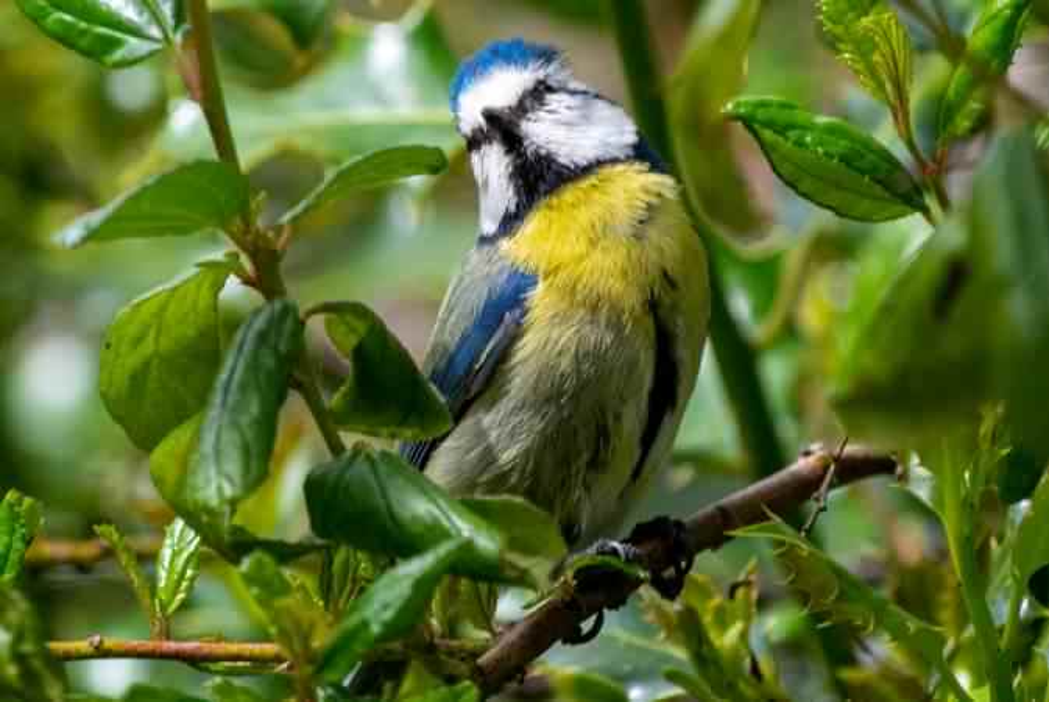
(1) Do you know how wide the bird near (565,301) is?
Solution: around 4.3cm
